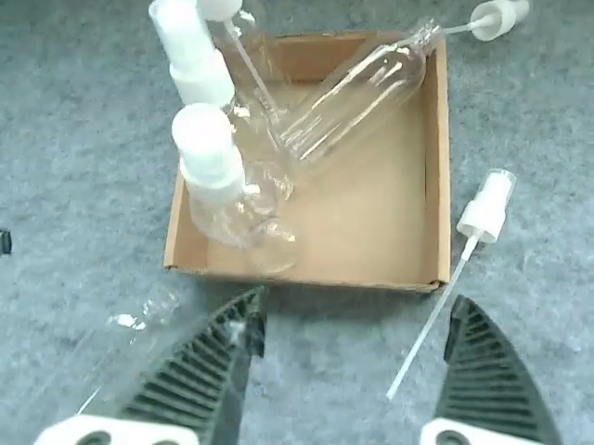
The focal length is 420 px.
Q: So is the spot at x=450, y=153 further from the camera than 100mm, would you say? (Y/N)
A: Y
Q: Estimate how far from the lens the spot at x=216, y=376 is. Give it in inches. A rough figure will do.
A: ~4in
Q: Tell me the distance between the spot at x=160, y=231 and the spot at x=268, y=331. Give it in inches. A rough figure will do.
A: ~4in
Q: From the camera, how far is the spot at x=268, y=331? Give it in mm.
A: ~253mm
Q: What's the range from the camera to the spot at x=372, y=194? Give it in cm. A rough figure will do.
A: ~27cm
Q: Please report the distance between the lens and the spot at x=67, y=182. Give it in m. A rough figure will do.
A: ~0.31m
